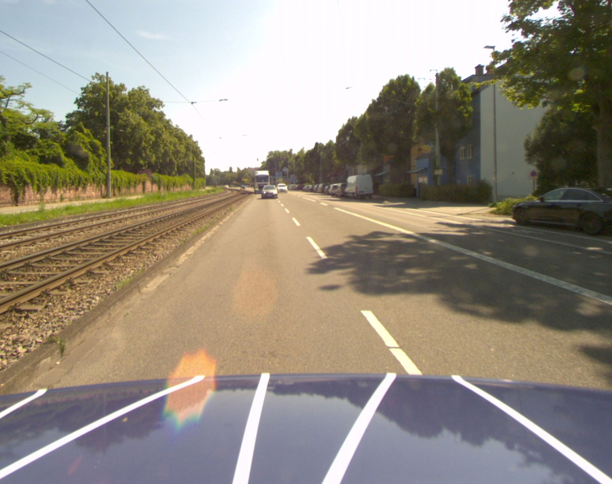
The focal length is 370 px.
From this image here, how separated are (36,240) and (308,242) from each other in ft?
27.7

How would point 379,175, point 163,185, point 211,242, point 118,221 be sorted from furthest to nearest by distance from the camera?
point 379,175 → point 163,185 → point 118,221 → point 211,242

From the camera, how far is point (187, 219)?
17127 millimetres

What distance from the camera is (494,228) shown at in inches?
571

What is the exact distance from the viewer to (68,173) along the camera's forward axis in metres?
24.7

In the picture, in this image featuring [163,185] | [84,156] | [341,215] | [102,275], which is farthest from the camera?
[163,185]

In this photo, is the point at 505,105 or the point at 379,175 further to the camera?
the point at 379,175

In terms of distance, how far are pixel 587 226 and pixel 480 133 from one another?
2233cm

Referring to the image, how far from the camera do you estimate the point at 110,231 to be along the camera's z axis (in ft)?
41.9

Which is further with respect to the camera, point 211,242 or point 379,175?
point 379,175

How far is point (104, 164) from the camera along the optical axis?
101 ft

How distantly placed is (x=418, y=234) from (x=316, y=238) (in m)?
3.19

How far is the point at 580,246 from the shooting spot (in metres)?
10.8

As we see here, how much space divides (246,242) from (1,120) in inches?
1686

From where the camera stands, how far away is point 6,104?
135 ft

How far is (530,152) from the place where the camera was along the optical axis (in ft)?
74.8

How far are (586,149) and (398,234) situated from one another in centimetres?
1644

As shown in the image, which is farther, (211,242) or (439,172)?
(439,172)

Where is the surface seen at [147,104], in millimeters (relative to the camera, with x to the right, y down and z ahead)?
(-26577, -22672, 57080)

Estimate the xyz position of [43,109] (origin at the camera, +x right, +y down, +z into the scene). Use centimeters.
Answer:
(-2760, -1374, 3477)

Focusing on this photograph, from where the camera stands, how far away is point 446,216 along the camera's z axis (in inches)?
775

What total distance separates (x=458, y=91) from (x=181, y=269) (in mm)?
29193

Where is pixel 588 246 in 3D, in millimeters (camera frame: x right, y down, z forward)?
(7250, 29, 10653)
